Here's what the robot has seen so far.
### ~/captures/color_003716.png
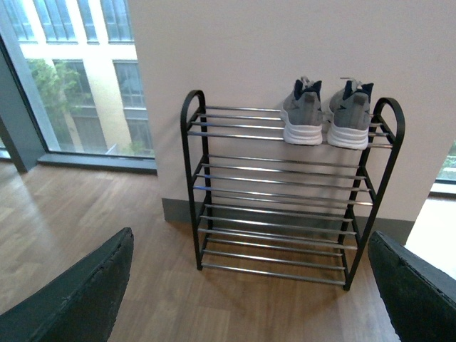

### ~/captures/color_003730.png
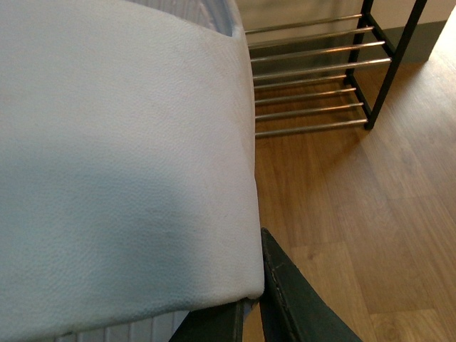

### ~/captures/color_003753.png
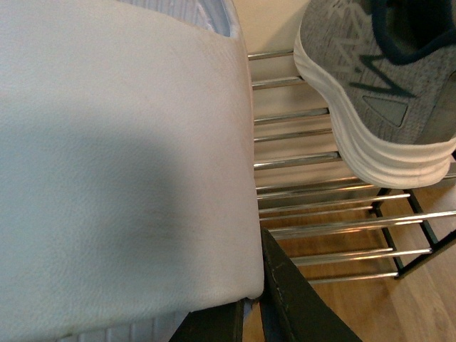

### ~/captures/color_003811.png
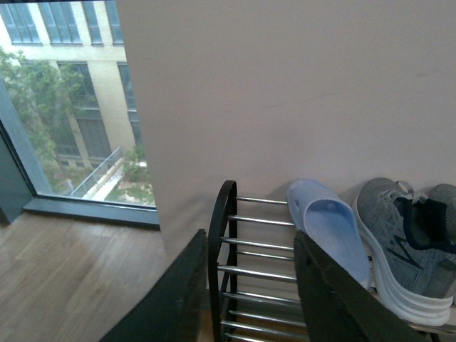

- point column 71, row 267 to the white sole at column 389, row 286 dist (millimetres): 1115
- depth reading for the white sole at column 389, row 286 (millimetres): 360
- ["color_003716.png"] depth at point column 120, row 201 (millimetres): 1296
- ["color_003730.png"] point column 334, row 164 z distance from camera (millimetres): 630
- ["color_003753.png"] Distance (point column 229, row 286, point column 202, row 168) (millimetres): 28
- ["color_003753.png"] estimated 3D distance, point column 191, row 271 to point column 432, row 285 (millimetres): 745
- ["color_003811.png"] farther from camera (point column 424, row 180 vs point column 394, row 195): point column 424, row 180
